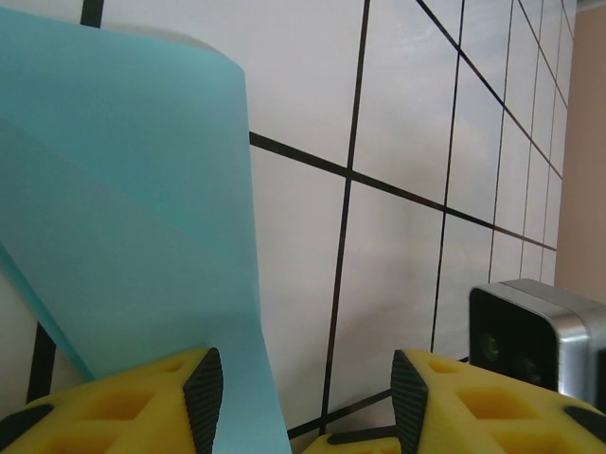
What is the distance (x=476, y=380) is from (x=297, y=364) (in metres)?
0.08

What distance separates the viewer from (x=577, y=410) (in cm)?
6.3

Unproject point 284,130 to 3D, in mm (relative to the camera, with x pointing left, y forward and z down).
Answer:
(6, 126, -33)

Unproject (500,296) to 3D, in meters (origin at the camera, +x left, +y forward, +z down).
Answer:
(-0.067, 0.125, 0.023)

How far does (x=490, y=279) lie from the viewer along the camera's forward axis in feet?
0.99

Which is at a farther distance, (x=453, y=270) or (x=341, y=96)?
(x=453, y=270)

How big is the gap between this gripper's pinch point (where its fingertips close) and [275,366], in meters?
0.04

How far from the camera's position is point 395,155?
0.18 metres

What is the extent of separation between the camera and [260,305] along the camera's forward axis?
12.3 cm

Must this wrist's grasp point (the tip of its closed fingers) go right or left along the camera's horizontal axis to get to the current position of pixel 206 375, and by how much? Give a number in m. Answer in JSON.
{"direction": "left", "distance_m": 0.022}

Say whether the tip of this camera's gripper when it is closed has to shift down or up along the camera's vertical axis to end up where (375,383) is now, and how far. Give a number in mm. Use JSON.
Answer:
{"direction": "down", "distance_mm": 39}

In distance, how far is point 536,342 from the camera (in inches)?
4.36

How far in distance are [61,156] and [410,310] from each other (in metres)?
0.17

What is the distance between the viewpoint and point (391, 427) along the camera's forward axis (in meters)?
0.14

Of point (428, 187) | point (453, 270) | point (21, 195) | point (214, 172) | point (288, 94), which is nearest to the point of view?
point (21, 195)

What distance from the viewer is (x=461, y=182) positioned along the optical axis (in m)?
0.24

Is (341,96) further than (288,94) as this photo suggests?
Yes

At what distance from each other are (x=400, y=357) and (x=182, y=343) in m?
0.06

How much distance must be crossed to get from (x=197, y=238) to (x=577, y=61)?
0.69 meters

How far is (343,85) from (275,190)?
0.06 m

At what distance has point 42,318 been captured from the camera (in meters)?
0.08

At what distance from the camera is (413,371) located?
0.08 meters

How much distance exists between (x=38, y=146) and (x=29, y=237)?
0.02 m

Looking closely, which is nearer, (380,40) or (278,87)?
(278,87)

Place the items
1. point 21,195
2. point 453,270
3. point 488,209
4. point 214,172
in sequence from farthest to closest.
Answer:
point 488,209 → point 453,270 → point 214,172 → point 21,195

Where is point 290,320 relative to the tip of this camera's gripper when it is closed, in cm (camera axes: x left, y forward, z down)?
(0.5, 3.9, -0.2)

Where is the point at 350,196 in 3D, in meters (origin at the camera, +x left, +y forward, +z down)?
(-0.021, 0.156, -0.014)
